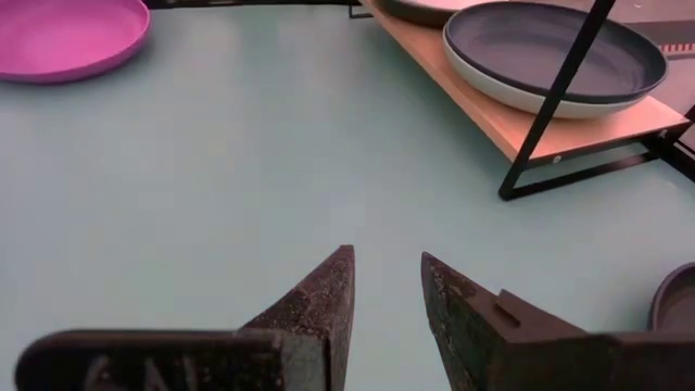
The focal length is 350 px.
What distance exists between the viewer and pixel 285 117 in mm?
356

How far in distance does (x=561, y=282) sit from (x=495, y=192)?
0.296 feet

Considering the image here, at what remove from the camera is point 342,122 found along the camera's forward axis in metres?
0.36

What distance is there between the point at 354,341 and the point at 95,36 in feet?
1.59

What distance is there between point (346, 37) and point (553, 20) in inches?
9.81

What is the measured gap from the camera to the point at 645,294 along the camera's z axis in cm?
25.1

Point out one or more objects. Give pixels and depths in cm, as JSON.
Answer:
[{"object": "dark teal plate", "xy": [554, 54], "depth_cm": 36.2}, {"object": "slanted black strut", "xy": [559, 92], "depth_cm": 23.6}]

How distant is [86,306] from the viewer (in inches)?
8.66

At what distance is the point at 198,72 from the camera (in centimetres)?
40.2

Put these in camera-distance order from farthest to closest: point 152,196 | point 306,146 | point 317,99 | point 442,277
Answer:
point 317,99, point 306,146, point 152,196, point 442,277

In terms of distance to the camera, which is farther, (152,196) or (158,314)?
(152,196)

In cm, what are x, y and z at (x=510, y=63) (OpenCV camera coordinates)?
(15.7, -13.0, 33.9)

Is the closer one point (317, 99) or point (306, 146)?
point (306, 146)

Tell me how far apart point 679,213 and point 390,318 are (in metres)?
0.28

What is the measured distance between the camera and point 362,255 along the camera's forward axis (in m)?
0.26

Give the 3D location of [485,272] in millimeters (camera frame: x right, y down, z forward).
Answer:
(99, 54, 256)

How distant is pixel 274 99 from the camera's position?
1.233 ft

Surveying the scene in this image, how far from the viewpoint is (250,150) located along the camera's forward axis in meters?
0.32
